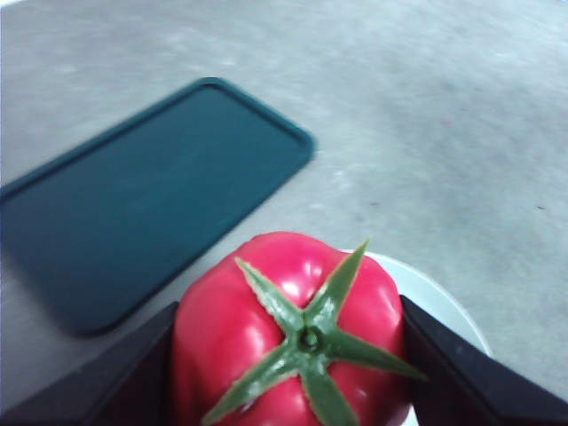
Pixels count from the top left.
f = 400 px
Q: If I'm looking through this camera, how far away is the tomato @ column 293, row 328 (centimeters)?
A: Approximately 10.6 cm.
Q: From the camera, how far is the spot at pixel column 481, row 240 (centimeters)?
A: 36.4 cm or so.
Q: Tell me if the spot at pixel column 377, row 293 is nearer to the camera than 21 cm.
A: yes
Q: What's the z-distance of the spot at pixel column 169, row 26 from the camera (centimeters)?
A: 52.5 cm or so.
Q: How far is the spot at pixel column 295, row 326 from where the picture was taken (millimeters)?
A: I'd say 106 mm.
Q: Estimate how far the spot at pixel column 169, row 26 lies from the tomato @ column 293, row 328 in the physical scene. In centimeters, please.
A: I'd say 52.5 cm.
